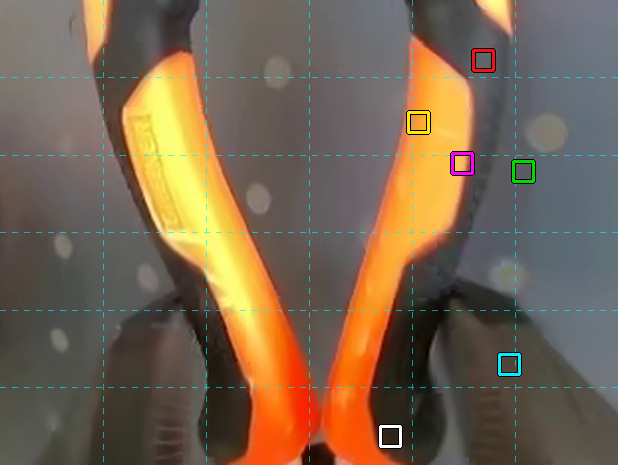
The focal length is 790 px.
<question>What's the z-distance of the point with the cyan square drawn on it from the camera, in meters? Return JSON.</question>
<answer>{"result_m": 0.10}</answer>
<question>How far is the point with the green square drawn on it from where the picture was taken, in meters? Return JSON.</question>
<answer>{"result_m": 0.15}</answer>
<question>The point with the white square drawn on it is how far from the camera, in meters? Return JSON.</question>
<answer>{"result_m": 0.11}</answer>
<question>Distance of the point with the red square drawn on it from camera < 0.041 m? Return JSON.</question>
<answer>{"result": false}</answer>
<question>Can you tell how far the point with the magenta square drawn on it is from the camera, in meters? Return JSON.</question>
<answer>{"result_m": 0.10}</answer>
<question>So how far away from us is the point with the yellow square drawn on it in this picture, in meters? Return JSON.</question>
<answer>{"result_m": 0.10}</answer>
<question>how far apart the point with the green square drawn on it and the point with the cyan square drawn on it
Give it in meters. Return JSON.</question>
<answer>{"result_m": 0.06}</answer>
